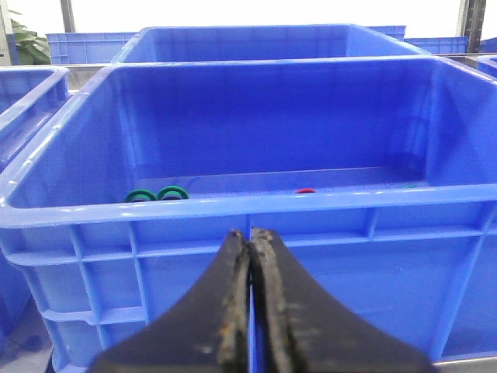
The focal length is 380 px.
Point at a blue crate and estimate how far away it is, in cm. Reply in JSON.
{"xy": [156, 44], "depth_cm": 77.0}
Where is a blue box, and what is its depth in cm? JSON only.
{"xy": [390, 136], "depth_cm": 54.3}
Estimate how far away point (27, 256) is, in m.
0.208
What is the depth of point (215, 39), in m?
0.777
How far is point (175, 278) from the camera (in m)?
0.223
